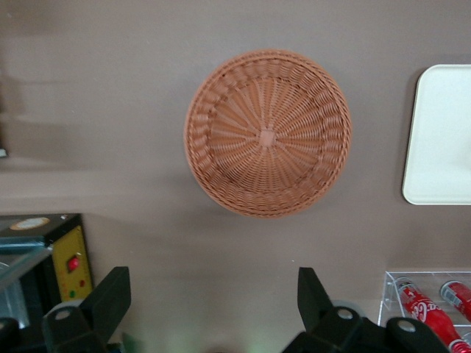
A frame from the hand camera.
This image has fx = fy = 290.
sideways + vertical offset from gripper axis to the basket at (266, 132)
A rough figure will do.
right 0.07 meters; up 0.08 meters

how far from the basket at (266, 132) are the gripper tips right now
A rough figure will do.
roughly 0.40 meters

